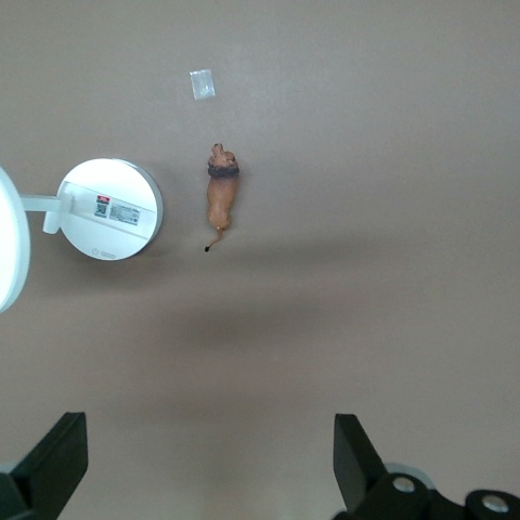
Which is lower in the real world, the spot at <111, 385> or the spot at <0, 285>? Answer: It's the spot at <111, 385>.
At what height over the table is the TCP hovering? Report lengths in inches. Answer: I'd estimate 14.6 in.
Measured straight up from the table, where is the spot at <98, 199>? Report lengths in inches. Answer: It's 1.2 in up.
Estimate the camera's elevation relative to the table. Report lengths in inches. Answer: The camera is at 20.3 in.
